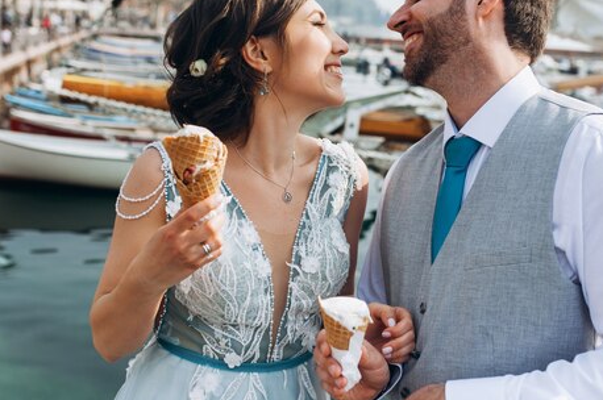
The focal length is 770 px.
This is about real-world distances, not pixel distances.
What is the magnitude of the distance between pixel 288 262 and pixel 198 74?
58cm

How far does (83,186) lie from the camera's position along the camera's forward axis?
1305 centimetres

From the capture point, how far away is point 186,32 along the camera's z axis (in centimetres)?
214

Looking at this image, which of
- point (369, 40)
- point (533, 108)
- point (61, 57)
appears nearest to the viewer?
point (533, 108)

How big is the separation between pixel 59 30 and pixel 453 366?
6064cm

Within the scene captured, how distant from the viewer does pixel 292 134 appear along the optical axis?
7.34ft

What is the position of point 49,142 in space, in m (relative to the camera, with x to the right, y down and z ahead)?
(-4.26, -0.97, 13.05)

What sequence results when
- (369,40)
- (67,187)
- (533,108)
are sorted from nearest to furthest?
(533,108) < (67,187) < (369,40)

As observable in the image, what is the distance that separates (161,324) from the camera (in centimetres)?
205

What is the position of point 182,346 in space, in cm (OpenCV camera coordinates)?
(-31, 38, 203)

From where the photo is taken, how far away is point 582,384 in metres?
1.43

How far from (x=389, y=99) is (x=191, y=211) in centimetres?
962

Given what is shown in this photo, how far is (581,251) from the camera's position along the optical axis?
1.51 m

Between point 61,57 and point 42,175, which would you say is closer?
point 42,175

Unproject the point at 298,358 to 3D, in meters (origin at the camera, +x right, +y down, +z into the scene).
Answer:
(-0.01, 0.43, 2.09)

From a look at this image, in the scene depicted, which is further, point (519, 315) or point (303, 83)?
point (303, 83)

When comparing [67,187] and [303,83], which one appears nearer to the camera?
[303,83]

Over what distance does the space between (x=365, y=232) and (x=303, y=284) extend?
404 inches

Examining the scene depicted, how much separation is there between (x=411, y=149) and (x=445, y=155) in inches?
8.6

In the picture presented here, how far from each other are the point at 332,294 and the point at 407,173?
1.35 ft

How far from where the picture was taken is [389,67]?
30.1 metres

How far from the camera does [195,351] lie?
2012 millimetres

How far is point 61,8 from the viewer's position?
63.7m
